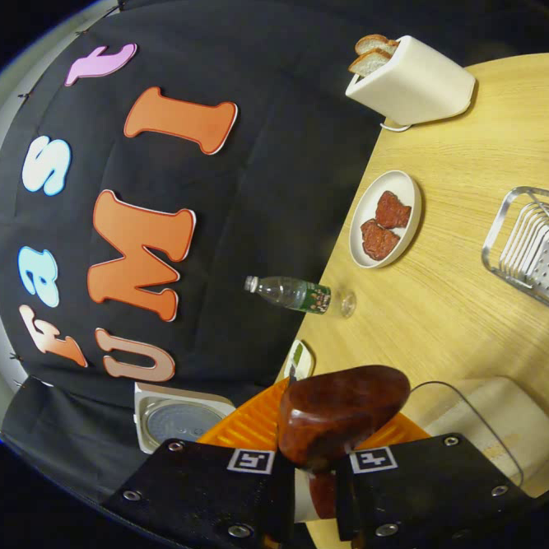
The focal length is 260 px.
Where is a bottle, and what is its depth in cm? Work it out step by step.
Location: (294, 294)
Opposite edges: (245, 281), (353, 308)
Size in the image = √((353 - 245)² + (308 - 281)²) = 111 px
Physical size ≈ 22.1 cm
Distance = focal length × physical size / size in the image = 260 × 22.1 / 111 = 51.8 cm
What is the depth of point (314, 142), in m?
0.61
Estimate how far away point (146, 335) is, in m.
0.69
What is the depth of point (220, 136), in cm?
55.4
